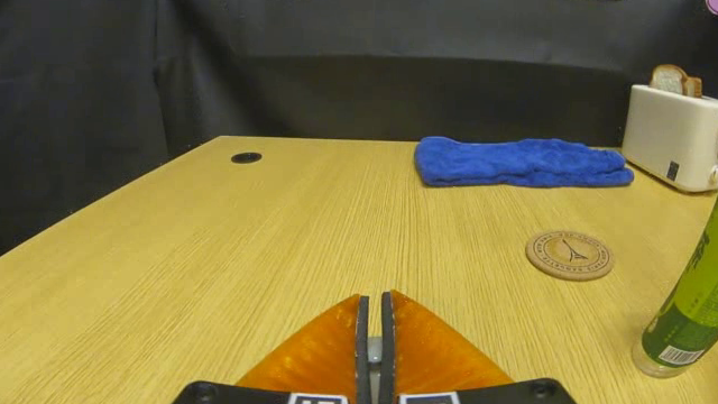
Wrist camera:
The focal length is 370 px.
Relative to the camera, the point at 275,145 sits at a depth of 687 millimetres.
From the lens, the wooden table seen at 193,268 is about 294 millimetres away.
From the lens, the round brown coaster seen at 570,255 is about 287 millimetres away.
The image puts the point at 567,174 at a depth of 440 millimetres.
The estimated distance from the point at 567,174 to the round brown coaster seen at 570,255 is 206 millimetres.
Between the point at 162,75 and the point at 580,17, the lens is nearest to the point at 580,17.
In camera coordinates, the point at 249,106 has a depth of 735 millimetres.
The actual distance between the point at 162,75 and the wooden table seen at 193,268 is close to 676 millimetres.
